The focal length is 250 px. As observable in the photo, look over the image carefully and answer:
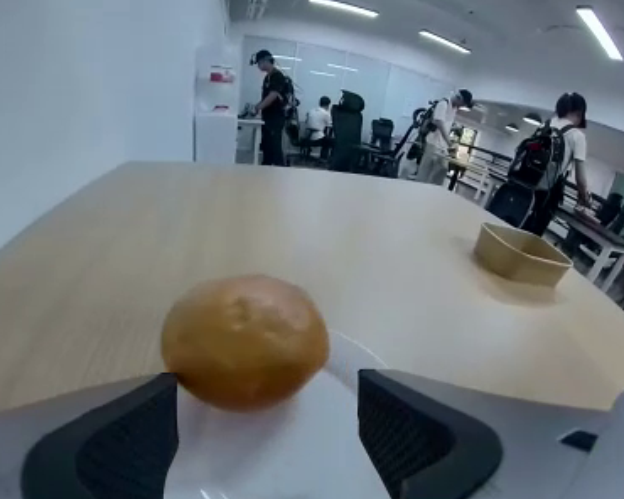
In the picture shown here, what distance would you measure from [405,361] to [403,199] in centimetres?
47.2

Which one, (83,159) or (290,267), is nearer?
(290,267)

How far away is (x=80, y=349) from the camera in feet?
0.388

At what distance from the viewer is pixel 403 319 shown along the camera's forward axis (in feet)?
0.712

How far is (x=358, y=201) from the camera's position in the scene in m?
0.500

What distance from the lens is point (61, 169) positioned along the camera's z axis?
0.281m

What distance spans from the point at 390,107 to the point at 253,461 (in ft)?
18.512

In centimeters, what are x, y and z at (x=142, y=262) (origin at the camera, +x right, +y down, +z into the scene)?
(-16.3, 1.2, 21.2)

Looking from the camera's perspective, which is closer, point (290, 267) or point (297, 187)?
point (290, 267)

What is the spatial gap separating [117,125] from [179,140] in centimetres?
73.8

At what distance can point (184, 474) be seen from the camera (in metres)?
0.081

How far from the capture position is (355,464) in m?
0.104

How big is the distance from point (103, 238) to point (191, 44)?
4.958ft

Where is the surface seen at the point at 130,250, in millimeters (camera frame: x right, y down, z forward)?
(-187, 1, 223)

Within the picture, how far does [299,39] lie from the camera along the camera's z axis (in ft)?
12.431

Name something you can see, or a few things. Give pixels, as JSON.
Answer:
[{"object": "food", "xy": [247, 341]}]

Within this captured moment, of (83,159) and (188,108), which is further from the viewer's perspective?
(188,108)

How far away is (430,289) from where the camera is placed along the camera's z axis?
0.880 feet
